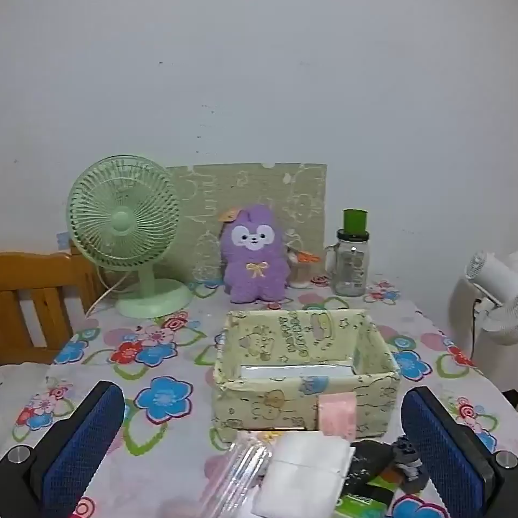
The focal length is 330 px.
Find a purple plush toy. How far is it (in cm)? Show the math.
Position in the image: (256, 273)
Edge pixels: (224, 256), (284, 251)
Size in the image = √((284 - 224)² + (256 - 251)²) = 60 px
Real size ≈ 12.8 cm
Depth = focal length × real size / size in the image = 330 × 12.8 / 60 = 70.4 cm
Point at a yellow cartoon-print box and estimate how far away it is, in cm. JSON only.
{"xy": [277, 360], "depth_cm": 46.3}
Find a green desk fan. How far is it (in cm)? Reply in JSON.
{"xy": [124, 204], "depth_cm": 50.6}
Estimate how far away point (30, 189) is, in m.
0.663
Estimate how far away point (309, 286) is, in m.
0.768
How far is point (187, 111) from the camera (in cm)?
65.4
